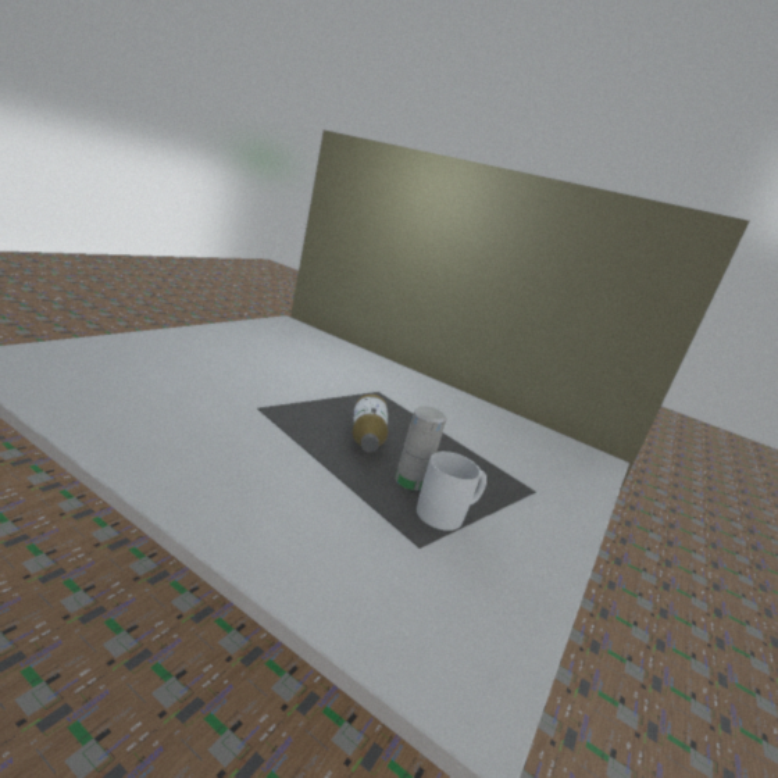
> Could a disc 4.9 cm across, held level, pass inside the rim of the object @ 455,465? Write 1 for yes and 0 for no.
1
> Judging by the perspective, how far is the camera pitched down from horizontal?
21 deg
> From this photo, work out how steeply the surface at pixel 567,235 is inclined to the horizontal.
90 deg
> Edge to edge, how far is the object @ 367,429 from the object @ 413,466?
5.0 cm
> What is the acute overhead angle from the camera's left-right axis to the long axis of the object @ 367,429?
89 deg
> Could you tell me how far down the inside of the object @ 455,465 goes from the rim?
8.7 cm
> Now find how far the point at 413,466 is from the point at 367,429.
12.1 cm
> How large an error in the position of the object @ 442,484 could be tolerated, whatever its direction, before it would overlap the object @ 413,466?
2.0 cm
